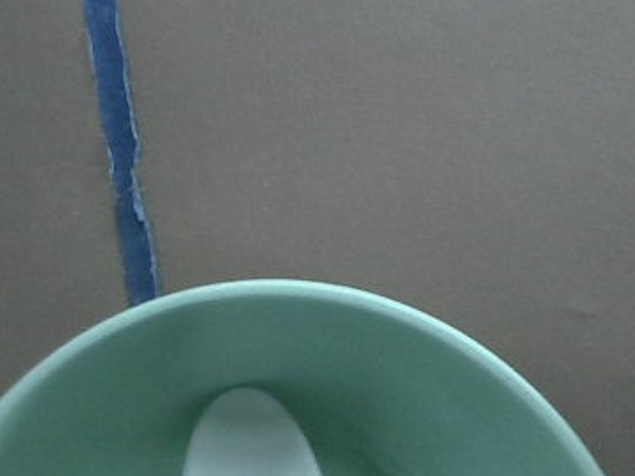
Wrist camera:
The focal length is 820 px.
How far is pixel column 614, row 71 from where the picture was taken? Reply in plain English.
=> 8.9 inches, roughly.
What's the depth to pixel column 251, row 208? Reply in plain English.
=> Depth: 9.1 inches.
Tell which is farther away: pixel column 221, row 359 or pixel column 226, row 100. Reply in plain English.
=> Probably pixel column 226, row 100.
